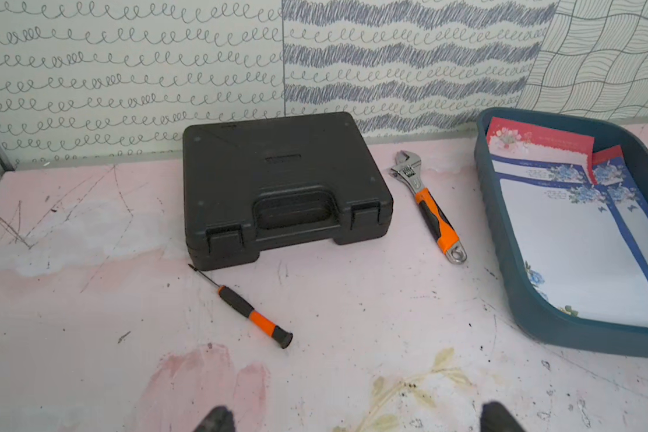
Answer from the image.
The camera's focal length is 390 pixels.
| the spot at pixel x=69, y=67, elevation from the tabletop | 11.0cm. |
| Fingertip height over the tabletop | 26.5cm. |
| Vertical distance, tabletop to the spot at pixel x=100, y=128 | 2.7cm. |
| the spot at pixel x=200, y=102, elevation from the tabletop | 5.8cm. |
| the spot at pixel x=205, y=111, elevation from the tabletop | 4.4cm. |
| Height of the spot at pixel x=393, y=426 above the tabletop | 0.0cm. |
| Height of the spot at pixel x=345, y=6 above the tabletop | 17.8cm. |
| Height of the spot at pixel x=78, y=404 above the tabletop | 0.0cm. |
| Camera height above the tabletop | 36.8cm. |
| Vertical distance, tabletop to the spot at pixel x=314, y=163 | 6.1cm. |
